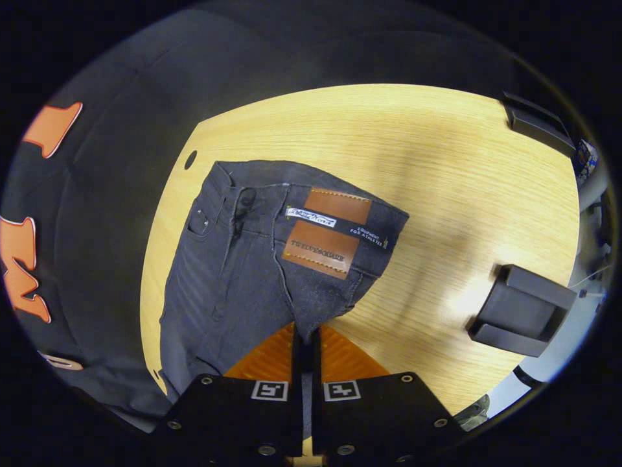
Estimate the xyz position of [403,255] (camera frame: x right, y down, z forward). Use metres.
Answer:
(0.063, 0.017, 0.132)

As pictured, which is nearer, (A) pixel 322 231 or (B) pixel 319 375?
(B) pixel 319 375

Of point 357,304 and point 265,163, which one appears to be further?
point 265,163

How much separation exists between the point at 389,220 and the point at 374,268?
0.037m

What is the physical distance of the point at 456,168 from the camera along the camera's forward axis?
0.119 metres

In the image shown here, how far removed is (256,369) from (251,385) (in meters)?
0.019

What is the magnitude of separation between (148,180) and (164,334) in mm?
429

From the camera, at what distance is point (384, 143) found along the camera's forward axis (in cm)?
15.5

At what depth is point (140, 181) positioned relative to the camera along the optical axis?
0.386 meters

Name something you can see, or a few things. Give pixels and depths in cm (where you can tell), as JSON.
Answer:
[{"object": "black stand", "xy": [522, 311]}, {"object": "brown leather patches", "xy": [326, 240], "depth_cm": 14.4}]

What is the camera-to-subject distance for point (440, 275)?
0.376ft

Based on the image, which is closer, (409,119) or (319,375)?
(319,375)

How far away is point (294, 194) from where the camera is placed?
17.4cm

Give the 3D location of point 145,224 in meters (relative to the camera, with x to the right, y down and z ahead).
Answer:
(-0.454, -0.031, 0.437)

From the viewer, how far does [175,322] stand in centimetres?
25.8

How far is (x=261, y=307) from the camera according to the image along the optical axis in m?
0.163

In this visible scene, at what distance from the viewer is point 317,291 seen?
0.137m

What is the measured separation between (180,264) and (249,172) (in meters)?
0.204
